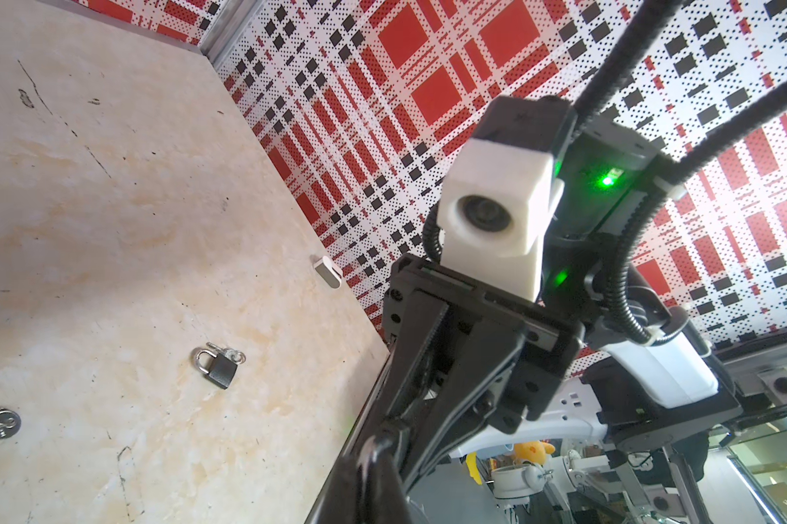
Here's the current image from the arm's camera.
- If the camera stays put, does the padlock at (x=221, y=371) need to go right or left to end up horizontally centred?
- right
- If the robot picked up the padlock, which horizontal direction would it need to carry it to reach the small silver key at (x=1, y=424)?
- left
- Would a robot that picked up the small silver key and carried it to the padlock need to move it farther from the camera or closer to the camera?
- farther
